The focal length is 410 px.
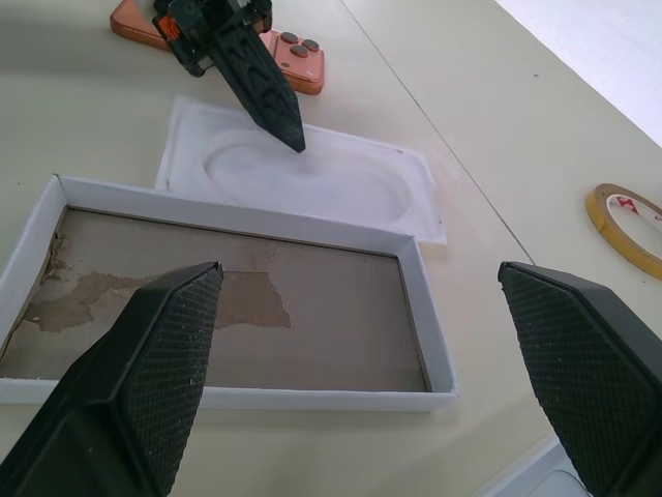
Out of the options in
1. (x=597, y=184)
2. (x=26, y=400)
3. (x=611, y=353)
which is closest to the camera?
(x=611, y=353)

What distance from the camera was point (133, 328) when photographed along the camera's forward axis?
0.066 m

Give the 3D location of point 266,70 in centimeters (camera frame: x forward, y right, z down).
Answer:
(24.4, -3.6, -10.6)

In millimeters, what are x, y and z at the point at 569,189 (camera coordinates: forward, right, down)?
(371, 224, -53)

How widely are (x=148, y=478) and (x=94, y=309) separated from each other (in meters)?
0.126

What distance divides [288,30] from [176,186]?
264 millimetres

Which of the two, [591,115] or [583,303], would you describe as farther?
[591,115]

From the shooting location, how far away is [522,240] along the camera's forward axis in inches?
11.72

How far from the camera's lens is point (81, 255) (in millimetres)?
181

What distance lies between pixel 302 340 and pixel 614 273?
26.1cm

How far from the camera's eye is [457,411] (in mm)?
189

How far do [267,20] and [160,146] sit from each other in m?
0.102

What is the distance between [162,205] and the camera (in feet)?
0.652

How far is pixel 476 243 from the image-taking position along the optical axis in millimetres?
276

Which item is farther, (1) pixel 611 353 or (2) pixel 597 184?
(2) pixel 597 184

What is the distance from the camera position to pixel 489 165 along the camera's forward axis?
35.5cm

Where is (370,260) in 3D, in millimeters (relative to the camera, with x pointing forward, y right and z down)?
(233, 26, 7)

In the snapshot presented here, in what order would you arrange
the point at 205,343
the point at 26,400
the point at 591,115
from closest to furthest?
the point at 205,343 < the point at 26,400 < the point at 591,115

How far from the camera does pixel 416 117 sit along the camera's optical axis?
0.370m

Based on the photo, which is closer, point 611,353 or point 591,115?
point 611,353

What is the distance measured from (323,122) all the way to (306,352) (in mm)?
193

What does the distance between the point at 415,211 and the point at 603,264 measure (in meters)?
0.162

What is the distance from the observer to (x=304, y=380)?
0.176m
